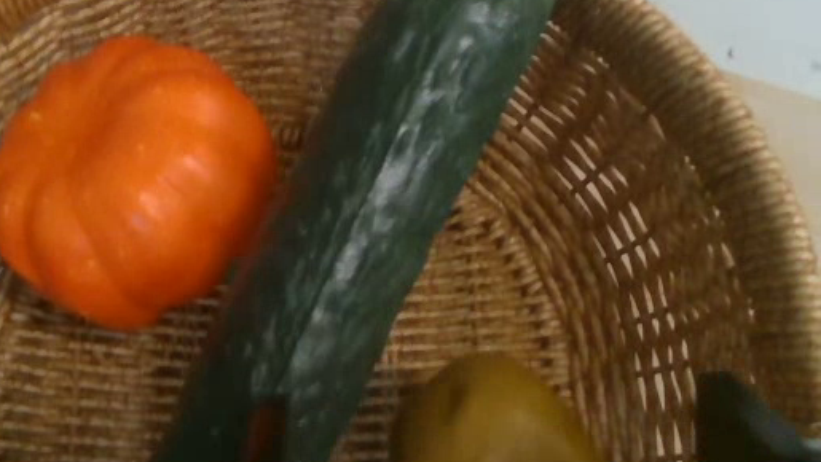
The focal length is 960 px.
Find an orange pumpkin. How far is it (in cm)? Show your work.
Location: (128, 177)
Edges: (28, 282), (232, 78)
Span in pixels = √((232 − 28)² + (282 − 78)²) = 288 px
Actual span ≈ 7.6 cm
Distance from the camera = focal length × actual span / span in pixels = 960 × 7.6 / 288 = 25.3 cm
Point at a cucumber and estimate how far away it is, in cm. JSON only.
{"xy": [391, 195], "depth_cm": 21.0}
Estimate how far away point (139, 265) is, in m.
0.240
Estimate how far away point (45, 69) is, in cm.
27.7
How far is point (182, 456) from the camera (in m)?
0.203
